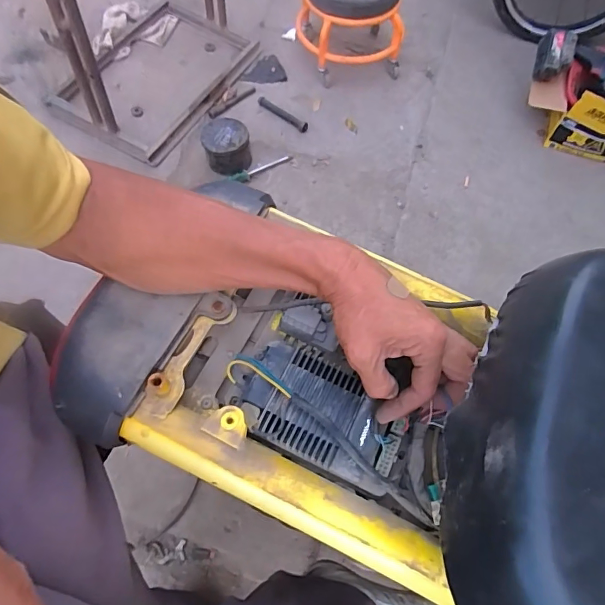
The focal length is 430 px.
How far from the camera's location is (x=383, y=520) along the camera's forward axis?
344 millimetres

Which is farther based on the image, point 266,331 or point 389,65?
point 389,65

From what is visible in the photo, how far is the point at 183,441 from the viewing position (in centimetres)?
36.0

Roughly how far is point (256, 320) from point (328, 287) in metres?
0.128

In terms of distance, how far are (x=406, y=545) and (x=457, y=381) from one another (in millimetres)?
136

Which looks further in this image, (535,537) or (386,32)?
(386,32)

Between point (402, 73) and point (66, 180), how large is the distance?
1.260 m

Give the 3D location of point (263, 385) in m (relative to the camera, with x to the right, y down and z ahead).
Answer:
(-0.034, 0.074, 0.385)

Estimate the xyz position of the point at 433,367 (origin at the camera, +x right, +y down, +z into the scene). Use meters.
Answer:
(0.102, 0.050, 0.329)

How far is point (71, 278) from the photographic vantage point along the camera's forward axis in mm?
1144

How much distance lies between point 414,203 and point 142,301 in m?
0.910

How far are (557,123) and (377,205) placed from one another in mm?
561

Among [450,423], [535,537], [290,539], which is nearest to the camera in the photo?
[535,537]

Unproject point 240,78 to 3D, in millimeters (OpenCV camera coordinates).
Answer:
(-182, -670, 1328)

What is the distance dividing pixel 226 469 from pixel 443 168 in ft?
3.551

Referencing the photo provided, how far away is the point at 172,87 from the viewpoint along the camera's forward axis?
129.6cm

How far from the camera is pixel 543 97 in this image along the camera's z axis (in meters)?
1.135

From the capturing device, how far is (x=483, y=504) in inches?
8.83

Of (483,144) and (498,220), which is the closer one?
(498,220)

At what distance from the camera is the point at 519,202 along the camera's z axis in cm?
114.6

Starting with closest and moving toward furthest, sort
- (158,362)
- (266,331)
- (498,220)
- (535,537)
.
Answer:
(535,537)
(158,362)
(266,331)
(498,220)

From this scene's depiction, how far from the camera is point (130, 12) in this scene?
1343mm

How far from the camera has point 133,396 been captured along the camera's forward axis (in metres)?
0.363
